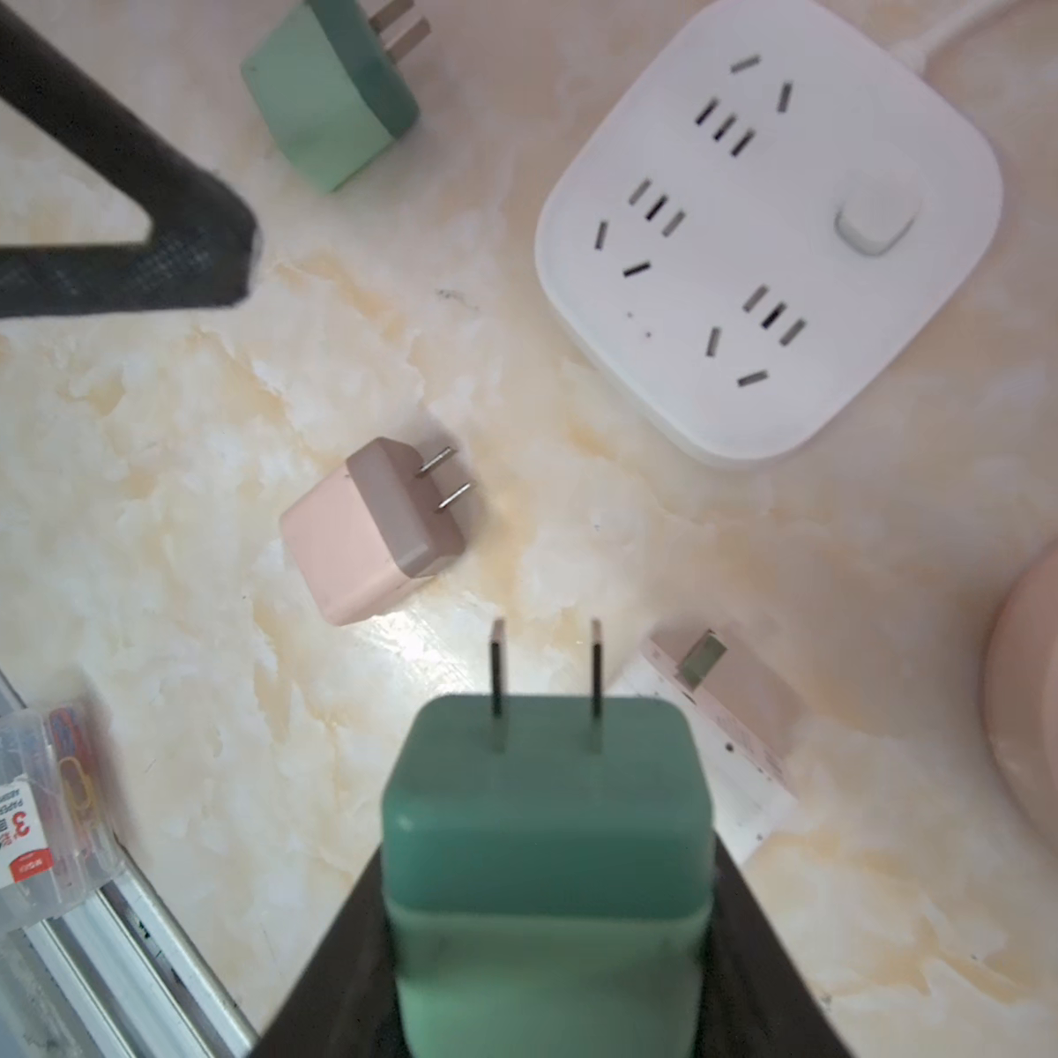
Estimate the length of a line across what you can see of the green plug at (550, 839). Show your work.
Actual size ≈ 3.9 cm
Edges: (383, 839), (716, 839)
Size in the image = 716 - 383 = 333 px
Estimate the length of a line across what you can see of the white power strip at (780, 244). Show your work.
Actual size ≈ 9.7 cm
Edges: (619, 100), (900, 352)
Size in the image = √((900 - 619)² + (352 - 100)²) = 377 px
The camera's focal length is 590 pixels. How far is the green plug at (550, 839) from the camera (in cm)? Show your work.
Distance = focal length × actual size / size in the image = 590 × 3.9 / 333 = 6.9 cm
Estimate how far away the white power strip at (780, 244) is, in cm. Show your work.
Distance = focal length × actual size / size in the image = 590 × 9.7 / 377 = 15.2 cm
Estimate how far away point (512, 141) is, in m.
0.201
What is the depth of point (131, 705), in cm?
23.5
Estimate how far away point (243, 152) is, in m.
0.226
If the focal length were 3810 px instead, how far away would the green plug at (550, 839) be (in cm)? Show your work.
Distance = focal length × actual size / size in the image = 3810 × 3.9 / 333 = 44.6 cm
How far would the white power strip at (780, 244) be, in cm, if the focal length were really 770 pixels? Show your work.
Distance = focal length × actual size / size in the image = 770 × 9.7 / 377 = 19.8 cm
